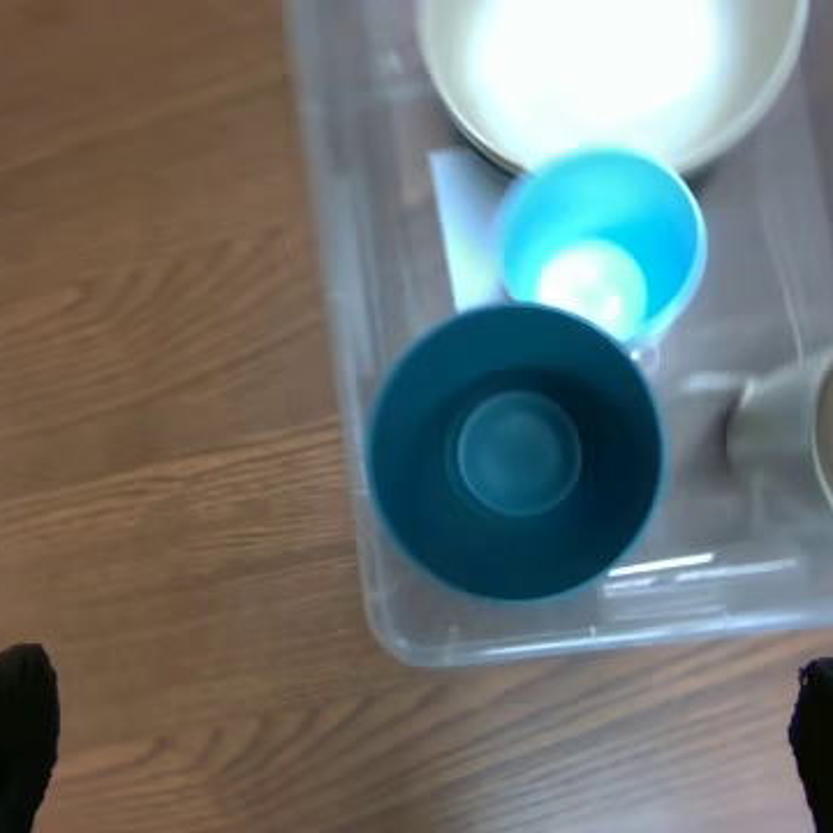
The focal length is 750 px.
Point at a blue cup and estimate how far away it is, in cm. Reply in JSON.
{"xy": [514, 426], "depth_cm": 29.8}
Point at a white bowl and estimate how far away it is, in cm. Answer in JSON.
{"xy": [649, 77], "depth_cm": 38.7}
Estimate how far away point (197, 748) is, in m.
0.450
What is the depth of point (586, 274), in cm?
35.0
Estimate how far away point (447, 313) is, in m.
0.434
